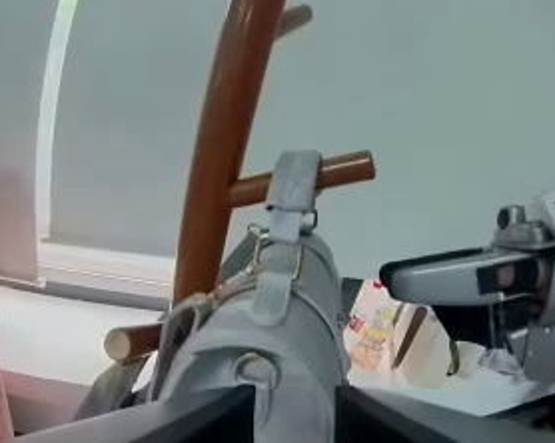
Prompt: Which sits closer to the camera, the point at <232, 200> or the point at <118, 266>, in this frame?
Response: point at <232, 200>

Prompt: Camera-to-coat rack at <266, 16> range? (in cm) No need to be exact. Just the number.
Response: 16

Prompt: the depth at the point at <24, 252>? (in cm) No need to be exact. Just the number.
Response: 61

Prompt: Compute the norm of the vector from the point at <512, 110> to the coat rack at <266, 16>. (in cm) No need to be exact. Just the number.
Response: 101

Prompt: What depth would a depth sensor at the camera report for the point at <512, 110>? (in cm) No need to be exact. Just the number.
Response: 78

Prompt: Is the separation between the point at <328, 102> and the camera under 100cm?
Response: yep

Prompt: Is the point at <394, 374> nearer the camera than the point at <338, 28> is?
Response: nope

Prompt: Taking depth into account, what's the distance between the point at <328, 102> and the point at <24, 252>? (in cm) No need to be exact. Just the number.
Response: 81

